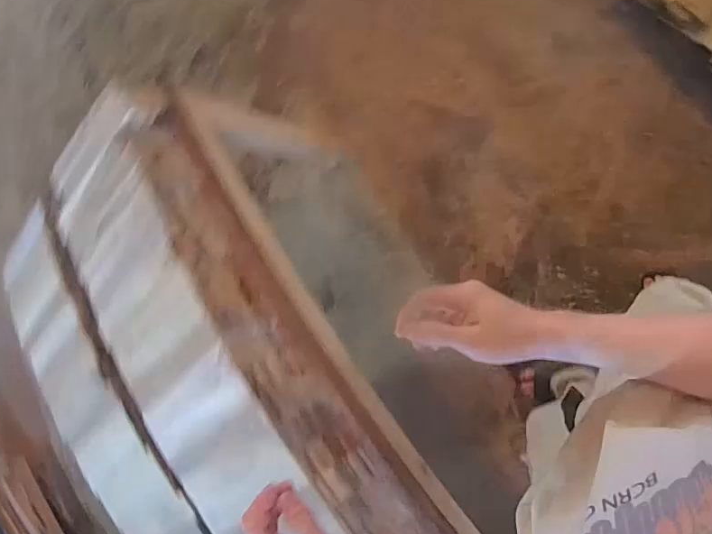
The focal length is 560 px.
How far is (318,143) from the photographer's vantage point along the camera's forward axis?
168.7cm

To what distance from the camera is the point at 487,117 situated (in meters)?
1.422

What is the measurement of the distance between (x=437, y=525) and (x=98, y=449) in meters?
0.600

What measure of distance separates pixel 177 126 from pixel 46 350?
51.4 cm

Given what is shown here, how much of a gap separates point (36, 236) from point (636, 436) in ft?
3.566

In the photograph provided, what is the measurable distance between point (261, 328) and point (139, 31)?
70.01 inches

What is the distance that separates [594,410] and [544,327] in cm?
10.9

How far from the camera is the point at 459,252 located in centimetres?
145.0

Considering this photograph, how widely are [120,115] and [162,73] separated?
1.315 m

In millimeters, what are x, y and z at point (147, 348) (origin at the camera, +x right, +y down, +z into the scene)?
(-324, 133, 817)

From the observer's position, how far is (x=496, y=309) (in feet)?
1.553

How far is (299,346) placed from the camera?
2.730 feet

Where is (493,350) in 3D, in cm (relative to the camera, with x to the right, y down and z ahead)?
(11.8, 7.4, 47.0)

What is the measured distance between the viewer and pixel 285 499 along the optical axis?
16.43 inches

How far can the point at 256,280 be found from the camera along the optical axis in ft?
2.814

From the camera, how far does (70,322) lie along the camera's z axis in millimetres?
932

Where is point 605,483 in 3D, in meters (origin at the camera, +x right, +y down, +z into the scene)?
(0.173, 0.162, 0.351)

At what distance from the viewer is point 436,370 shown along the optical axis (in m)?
1.495
